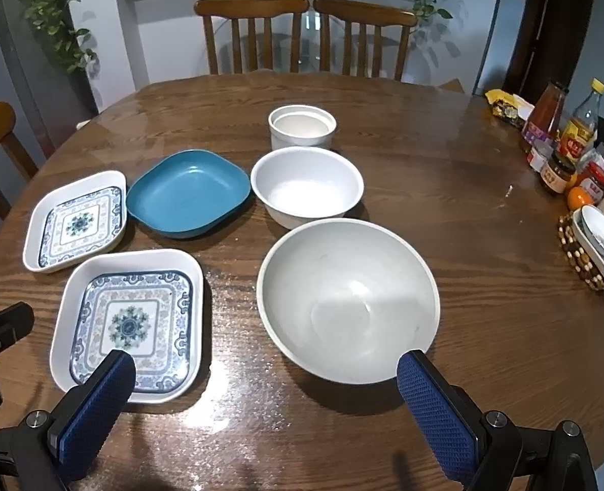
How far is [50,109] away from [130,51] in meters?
0.435

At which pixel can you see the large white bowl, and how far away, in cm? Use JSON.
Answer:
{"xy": [349, 300], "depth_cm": 27.8}

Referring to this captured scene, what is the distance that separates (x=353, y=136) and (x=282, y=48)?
1.025 meters

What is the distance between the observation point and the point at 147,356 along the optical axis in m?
0.231

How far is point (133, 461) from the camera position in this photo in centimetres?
17.4

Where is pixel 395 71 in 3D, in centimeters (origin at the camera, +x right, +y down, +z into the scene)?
(43.4, -77.1, 119.5)

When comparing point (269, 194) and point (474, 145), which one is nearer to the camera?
point (269, 194)

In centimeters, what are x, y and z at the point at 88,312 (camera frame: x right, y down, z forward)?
(-20.6, 6.4, 24.7)

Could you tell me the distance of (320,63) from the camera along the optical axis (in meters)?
1.156

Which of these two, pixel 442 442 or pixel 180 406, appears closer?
pixel 442 442

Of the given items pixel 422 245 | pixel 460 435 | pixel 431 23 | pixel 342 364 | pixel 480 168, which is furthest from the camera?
pixel 431 23

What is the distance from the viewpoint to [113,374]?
8.1cm

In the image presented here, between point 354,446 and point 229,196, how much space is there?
286 mm

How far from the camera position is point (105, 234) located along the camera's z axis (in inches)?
12.10

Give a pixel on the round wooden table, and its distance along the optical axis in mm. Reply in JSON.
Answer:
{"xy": [448, 199], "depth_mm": 393}

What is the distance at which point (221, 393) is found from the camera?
22.1 cm

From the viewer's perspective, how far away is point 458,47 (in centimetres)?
124.9

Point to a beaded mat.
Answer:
(581, 260)

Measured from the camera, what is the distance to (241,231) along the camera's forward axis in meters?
0.328

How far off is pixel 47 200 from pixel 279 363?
37.5 centimetres
